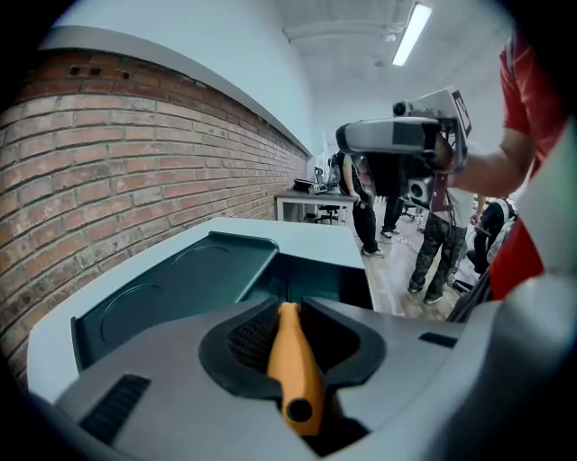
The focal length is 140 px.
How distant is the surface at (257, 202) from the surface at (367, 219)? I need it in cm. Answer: ~127.3 cm
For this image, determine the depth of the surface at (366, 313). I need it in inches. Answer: ~2.6 in
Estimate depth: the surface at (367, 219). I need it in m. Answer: ~1.505 m
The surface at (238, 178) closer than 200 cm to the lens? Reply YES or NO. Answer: YES
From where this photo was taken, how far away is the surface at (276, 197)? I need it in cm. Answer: ~147.9 cm
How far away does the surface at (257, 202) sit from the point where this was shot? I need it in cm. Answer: ~116.1 cm
